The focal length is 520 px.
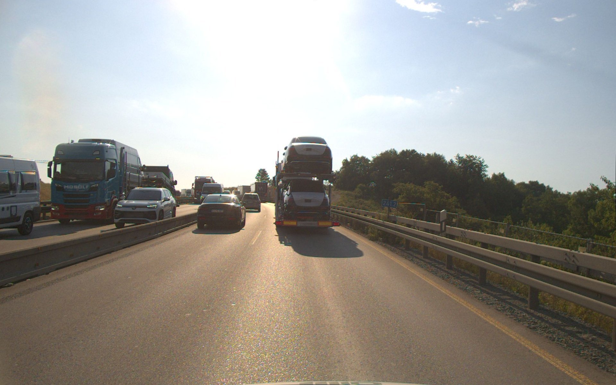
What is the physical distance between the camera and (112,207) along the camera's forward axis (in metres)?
24.0

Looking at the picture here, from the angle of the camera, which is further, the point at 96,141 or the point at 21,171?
the point at 96,141

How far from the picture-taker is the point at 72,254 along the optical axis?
10.7 metres

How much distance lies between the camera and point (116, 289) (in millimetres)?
8088

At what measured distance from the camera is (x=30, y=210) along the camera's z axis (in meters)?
17.7

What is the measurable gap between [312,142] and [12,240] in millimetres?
10408

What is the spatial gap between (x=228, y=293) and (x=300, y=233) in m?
13.1

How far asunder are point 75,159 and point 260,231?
9135 mm

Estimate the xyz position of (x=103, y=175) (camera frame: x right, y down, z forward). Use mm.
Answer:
(-9511, -587, 23477)

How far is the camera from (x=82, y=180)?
23.1 metres

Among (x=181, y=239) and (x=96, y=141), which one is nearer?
(x=181, y=239)

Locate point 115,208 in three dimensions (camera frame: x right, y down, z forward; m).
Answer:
(-9.36, 0.85, 24.48)

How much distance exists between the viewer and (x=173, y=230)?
19.9 metres

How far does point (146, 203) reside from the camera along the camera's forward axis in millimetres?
21664

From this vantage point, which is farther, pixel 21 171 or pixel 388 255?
pixel 21 171

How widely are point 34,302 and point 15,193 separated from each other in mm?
11044

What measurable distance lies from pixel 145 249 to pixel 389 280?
24.2 feet

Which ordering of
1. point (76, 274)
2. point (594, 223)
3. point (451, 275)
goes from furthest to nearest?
1. point (594, 223)
2. point (451, 275)
3. point (76, 274)

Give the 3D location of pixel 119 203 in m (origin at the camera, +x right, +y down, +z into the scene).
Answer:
(-9.34, 0.67, 25.06)

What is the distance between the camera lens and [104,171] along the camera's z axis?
80.1 ft

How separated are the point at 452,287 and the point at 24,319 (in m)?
6.34

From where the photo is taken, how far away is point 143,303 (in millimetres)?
7083

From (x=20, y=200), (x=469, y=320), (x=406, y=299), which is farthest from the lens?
(x=20, y=200)
